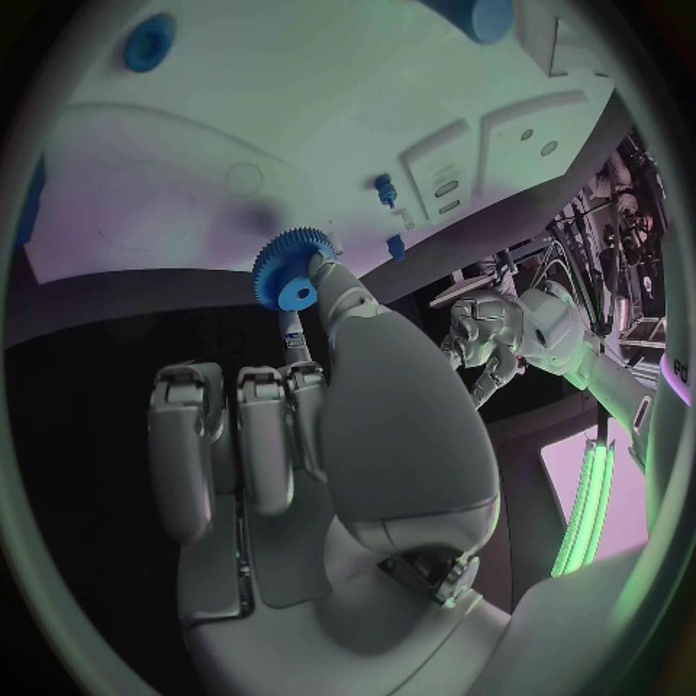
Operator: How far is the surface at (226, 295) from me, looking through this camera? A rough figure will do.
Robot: 22 centimetres from the camera.
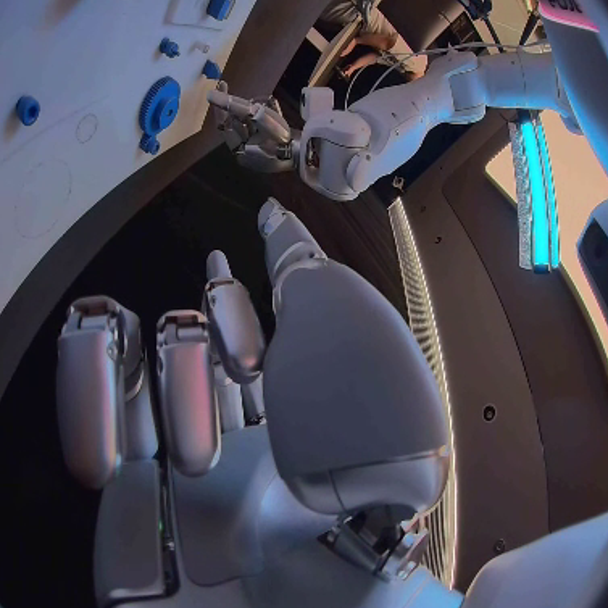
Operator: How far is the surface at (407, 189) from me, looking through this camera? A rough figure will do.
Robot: 263 centimetres from the camera.
